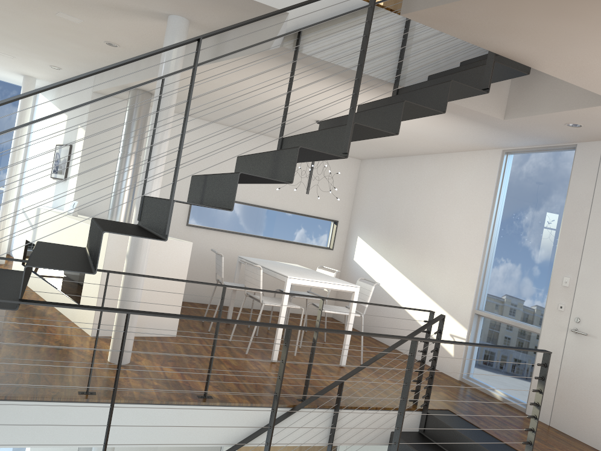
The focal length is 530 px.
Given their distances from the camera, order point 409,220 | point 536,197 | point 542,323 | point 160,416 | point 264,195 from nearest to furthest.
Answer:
point 160,416, point 542,323, point 536,197, point 409,220, point 264,195

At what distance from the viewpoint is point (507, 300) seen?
4705 mm

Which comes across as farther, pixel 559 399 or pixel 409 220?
pixel 409 220

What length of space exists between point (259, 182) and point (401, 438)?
2.19 metres

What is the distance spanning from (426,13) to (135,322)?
2.68 m

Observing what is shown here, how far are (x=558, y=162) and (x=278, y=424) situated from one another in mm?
3102

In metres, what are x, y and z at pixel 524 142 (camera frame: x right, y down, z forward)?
(1.90, -0.71, 4.56)

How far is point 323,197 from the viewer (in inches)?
282

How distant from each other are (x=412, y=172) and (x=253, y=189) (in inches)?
77.6

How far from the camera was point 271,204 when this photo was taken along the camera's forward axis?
22.5ft

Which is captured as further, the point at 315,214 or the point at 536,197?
the point at 315,214

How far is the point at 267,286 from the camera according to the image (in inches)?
273

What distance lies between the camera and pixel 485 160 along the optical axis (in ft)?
16.9

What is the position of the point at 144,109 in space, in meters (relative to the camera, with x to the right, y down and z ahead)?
(-1.55, -1.15, 5.35)

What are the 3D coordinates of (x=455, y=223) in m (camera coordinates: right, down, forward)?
(1.56, -0.02, 5.39)

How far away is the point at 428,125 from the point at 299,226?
292 centimetres

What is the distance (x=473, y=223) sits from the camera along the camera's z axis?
5.16 m

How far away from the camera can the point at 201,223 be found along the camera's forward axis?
6.61 meters

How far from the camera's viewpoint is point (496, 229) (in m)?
4.97

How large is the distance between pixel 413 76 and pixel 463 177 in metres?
2.03

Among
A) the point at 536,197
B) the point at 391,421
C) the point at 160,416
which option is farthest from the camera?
the point at 536,197

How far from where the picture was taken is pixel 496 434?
3.61m
